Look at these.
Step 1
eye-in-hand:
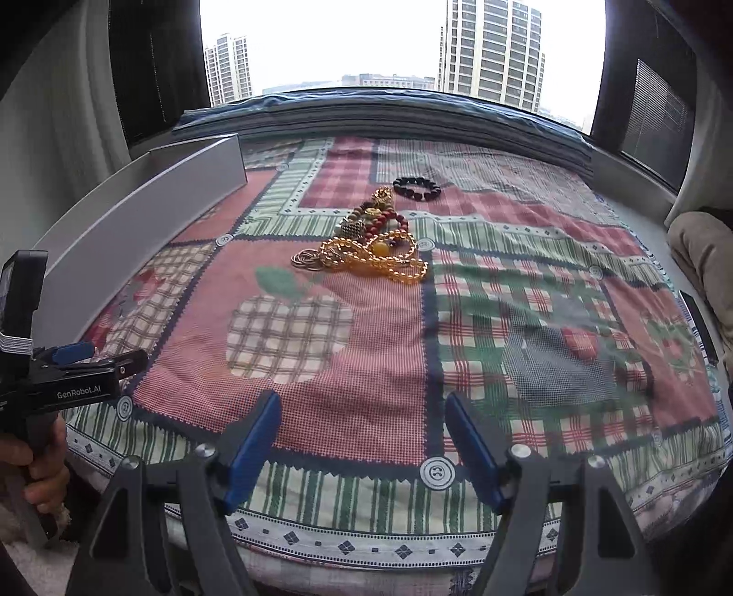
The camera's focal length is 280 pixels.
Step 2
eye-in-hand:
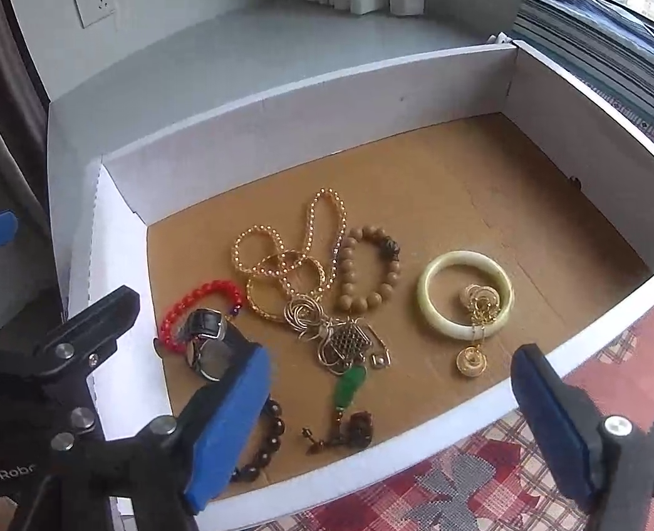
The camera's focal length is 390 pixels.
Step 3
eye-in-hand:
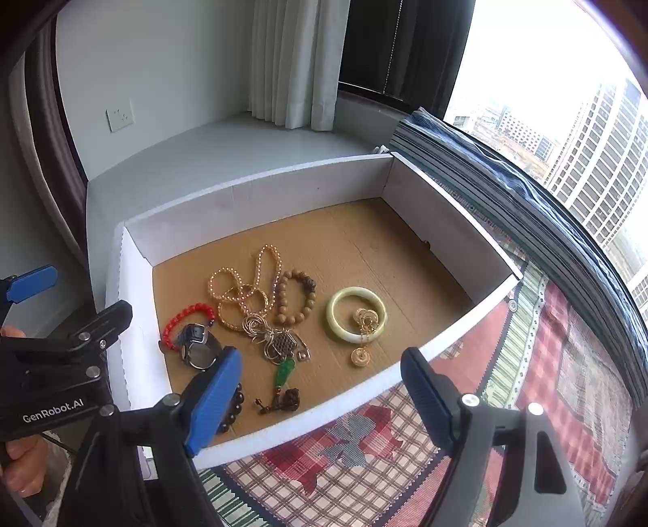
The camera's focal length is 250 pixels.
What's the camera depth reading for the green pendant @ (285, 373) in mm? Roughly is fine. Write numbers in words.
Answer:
Two hundred sixty-nine millimetres
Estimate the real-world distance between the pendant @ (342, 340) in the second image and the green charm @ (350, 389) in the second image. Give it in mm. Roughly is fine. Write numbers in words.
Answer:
Thirty-seven millimetres
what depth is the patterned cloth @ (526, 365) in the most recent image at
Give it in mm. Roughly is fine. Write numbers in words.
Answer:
Two hundred ninety-five millimetres
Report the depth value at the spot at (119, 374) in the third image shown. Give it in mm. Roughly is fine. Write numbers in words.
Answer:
One hundred fifty-four millimetres
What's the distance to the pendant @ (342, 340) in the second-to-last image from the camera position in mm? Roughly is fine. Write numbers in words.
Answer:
Two hundred eighty-four millimetres
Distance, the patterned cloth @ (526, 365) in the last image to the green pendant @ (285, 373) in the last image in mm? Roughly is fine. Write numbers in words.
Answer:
Three hundred ninety-two millimetres
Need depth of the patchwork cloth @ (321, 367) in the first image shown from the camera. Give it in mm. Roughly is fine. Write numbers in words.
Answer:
Two hundred five millimetres
